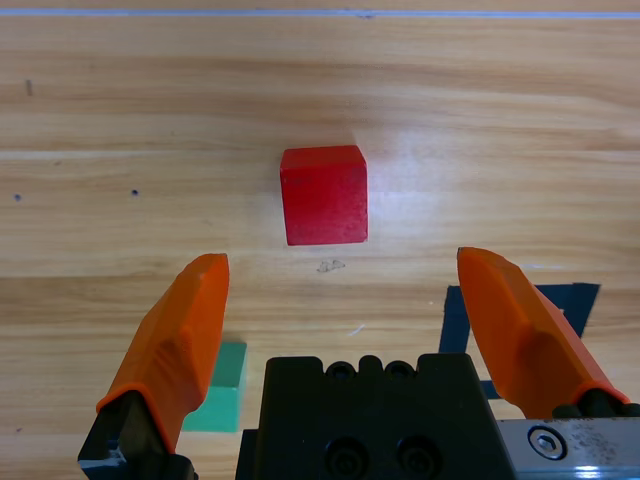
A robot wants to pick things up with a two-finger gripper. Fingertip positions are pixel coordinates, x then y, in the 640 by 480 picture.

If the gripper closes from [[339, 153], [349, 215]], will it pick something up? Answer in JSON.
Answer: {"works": false, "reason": "too_narrow"}

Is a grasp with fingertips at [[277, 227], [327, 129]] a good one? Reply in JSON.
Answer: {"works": true}

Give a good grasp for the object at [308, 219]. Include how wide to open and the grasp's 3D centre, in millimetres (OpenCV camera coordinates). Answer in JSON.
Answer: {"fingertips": [[266, 190], [380, 184]], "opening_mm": 62, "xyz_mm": [3, -30, 214]}

